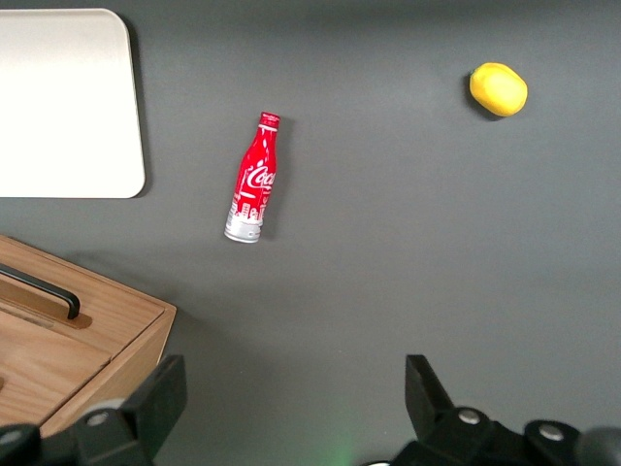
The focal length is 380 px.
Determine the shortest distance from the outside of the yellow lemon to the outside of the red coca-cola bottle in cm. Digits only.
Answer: 26
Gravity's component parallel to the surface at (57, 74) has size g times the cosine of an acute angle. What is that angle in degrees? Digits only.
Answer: 90
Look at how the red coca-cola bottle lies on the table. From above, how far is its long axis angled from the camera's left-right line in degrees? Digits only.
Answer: 74
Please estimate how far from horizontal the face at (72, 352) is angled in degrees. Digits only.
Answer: 86
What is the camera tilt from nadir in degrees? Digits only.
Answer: 14
